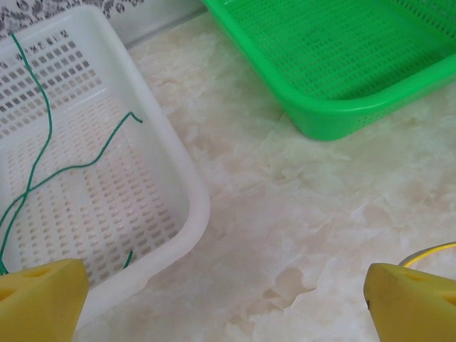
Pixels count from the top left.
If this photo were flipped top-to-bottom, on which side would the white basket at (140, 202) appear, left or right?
Left.
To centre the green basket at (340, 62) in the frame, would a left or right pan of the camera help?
Right.
